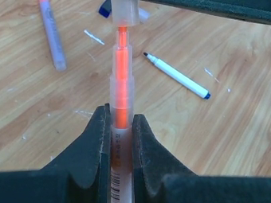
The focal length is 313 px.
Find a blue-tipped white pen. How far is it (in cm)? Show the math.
Location: (177, 75)
Opposite edges: (143, 53), (209, 97)
Apparent size = √((209 - 143)² + (97 - 53)²) = 79 px
Physical size ≈ 8.8 cm
Depth = focal length × physical size / apparent size = 313 × 8.8 / 79 = 34.9 cm
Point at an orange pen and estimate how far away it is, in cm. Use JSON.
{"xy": [122, 84], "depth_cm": 12.5}
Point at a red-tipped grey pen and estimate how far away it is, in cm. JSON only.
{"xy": [49, 31], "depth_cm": 30.9}
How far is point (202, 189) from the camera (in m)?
0.033
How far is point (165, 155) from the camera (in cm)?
9.1
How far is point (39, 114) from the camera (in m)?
0.272
